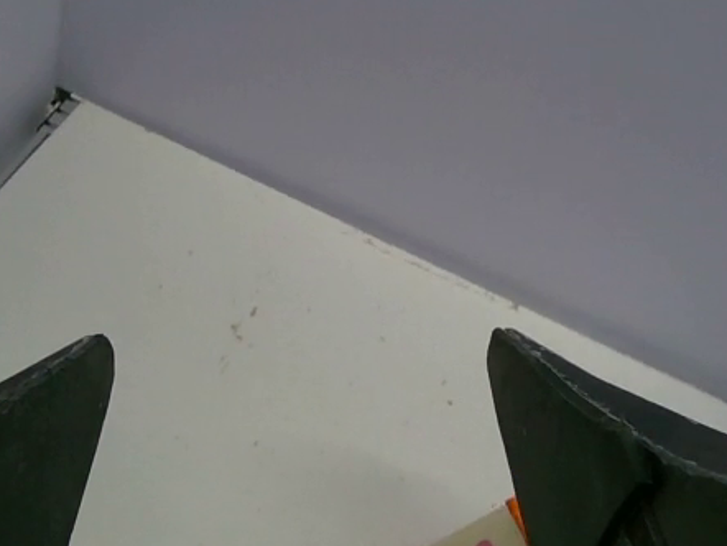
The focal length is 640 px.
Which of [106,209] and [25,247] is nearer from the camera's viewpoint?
[25,247]

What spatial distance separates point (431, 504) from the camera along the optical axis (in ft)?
2.161

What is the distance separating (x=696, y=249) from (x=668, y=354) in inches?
8.03

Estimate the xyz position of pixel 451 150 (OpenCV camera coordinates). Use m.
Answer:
(0.108, -0.152, 0.792)

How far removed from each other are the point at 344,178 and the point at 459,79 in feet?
0.687

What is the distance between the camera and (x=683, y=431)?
9.1 cm

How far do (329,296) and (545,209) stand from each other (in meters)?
0.306

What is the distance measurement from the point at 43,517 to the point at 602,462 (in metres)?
0.093

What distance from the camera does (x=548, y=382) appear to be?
0.114m

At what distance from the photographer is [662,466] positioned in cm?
7.8

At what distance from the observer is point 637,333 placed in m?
0.976

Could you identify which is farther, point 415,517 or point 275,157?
point 275,157

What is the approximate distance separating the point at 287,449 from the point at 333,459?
4.8 cm

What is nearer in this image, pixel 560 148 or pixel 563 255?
pixel 560 148

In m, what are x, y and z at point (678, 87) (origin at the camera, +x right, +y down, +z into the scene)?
(0.337, -0.198, 0.686)

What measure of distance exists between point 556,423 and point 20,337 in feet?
1.932

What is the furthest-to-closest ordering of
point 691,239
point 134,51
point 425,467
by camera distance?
point 691,239 → point 134,51 → point 425,467

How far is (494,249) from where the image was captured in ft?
2.965

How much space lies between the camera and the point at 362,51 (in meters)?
0.711

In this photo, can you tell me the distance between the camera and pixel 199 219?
29.40 inches

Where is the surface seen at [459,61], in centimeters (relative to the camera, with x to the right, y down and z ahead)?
(10.6, -23.4, 70.2)

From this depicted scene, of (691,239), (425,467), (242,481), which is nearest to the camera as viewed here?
(242,481)

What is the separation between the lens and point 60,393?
11.7 centimetres
